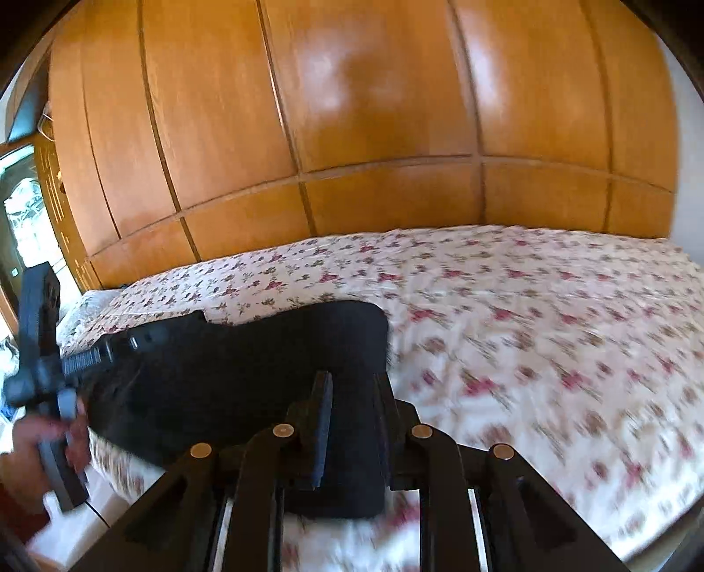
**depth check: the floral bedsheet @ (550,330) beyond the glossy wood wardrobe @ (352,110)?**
nope

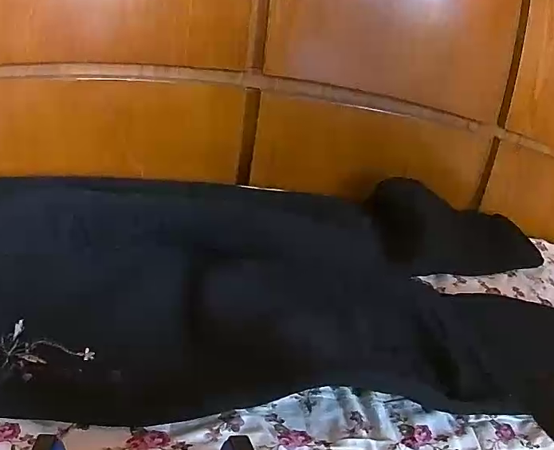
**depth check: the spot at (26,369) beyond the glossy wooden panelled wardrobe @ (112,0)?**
nope

